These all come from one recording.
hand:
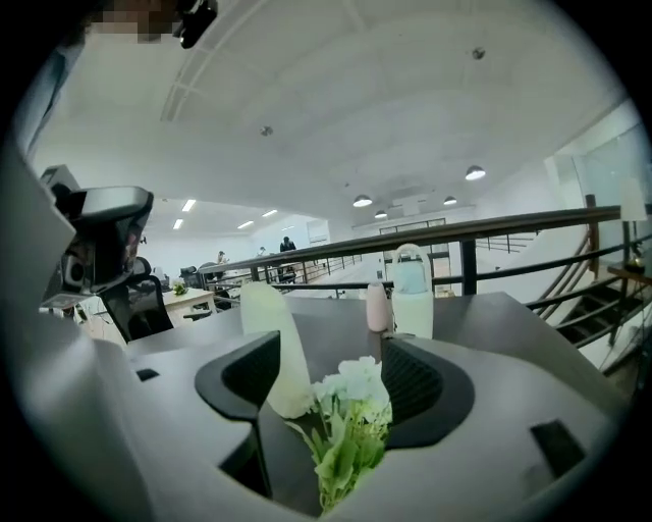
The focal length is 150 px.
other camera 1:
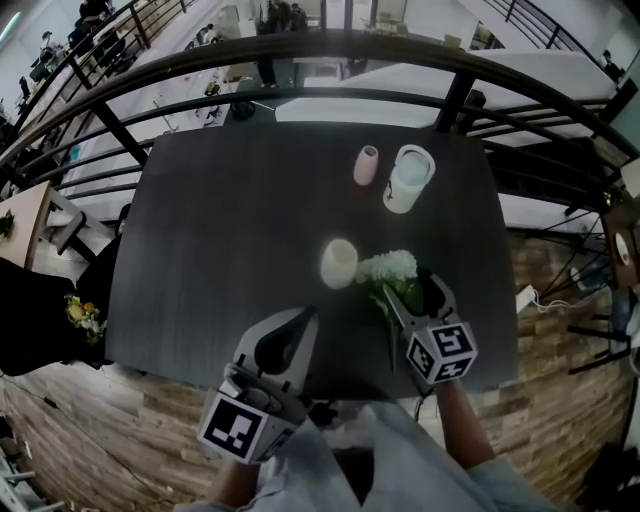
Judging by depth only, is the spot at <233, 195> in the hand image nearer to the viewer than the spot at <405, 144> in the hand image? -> Yep
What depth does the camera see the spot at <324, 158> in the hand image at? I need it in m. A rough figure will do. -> Approx. 3.9 m
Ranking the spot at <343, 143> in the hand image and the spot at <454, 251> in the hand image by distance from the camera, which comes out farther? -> The spot at <454, 251> in the hand image
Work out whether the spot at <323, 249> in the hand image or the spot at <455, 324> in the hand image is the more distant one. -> The spot at <323, 249> in the hand image
